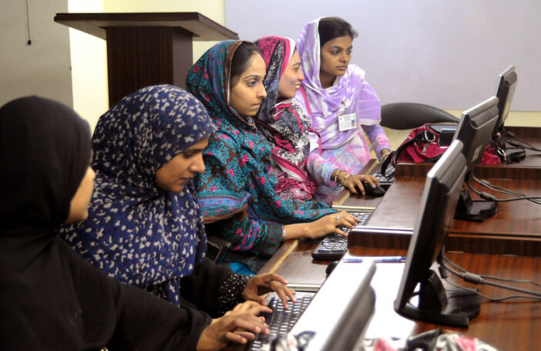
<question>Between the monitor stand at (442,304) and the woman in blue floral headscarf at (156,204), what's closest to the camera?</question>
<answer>The monitor stand, by the look of it.</answer>
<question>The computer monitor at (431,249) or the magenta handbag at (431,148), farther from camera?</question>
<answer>The magenta handbag is further.</answer>
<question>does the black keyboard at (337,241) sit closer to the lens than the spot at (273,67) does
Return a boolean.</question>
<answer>True</answer>
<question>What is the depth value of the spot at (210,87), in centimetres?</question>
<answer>Estimated at 318.0 cm.</answer>
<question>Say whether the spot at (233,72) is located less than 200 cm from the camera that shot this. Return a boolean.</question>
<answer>False</answer>
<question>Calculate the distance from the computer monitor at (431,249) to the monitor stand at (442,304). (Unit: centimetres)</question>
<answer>roughly 18.5 cm</answer>
